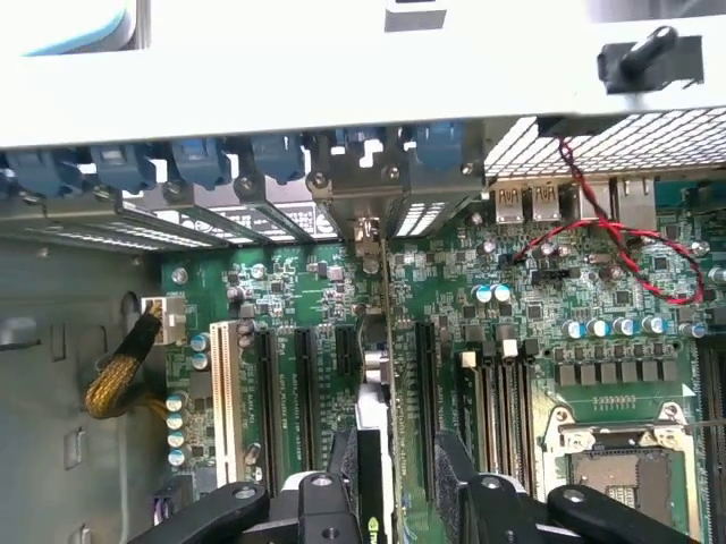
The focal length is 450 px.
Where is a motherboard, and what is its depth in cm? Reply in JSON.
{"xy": [560, 371], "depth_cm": 22.3}
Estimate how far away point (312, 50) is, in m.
0.081
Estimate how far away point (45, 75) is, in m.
0.081
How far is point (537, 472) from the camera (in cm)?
22.7
